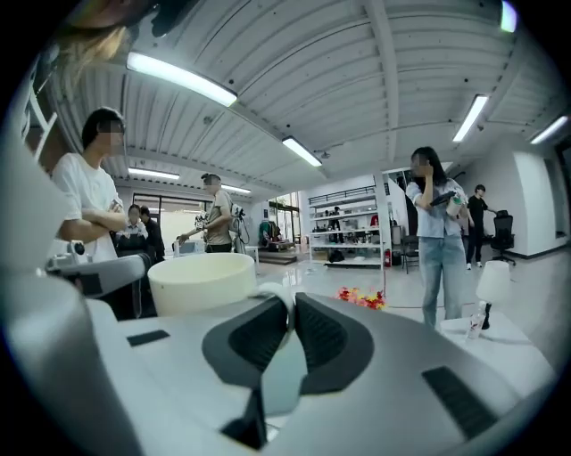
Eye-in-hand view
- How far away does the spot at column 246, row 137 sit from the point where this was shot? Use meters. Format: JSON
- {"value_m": 2.263}
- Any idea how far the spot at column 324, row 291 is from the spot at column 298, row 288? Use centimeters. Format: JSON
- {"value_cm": 54.6}
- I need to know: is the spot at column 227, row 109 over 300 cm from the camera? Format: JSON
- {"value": false}
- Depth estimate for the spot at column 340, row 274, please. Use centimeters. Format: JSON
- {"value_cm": 300.4}
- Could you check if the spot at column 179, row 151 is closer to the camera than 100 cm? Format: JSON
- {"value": false}
